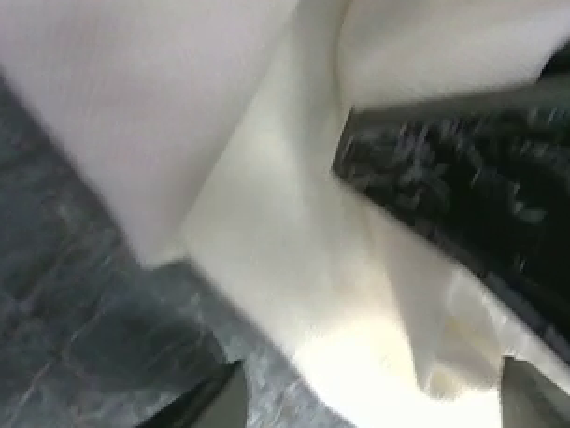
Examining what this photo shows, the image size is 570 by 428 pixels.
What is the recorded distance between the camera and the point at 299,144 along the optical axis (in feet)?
0.46

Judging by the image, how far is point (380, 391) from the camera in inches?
7.02

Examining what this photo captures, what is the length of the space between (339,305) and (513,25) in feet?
0.24

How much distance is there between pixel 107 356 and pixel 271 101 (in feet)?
0.18

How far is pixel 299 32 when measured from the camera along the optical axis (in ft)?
0.43

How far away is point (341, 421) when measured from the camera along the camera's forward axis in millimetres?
182

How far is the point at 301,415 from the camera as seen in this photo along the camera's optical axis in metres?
0.17

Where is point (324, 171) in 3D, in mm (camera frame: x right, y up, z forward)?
(8, 8, 146)

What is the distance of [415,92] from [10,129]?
0.06m

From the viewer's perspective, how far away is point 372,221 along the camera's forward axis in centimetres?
15.4

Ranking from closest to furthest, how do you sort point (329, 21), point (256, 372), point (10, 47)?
point (10, 47), point (329, 21), point (256, 372)

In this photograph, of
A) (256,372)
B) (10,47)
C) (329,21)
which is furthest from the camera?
(256,372)

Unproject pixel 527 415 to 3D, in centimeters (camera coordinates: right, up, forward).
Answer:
(4.2, -3.5, 12.1)

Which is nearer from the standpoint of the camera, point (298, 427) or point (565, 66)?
point (565, 66)

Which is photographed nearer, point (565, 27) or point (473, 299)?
point (565, 27)

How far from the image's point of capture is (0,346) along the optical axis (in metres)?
0.12

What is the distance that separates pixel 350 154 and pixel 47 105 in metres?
0.04

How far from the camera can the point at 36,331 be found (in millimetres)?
126

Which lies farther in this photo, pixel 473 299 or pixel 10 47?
pixel 473 299

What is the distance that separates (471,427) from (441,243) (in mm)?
94

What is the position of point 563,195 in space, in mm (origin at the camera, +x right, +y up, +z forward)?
(40, 3, 102)

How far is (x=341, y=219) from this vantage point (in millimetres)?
153
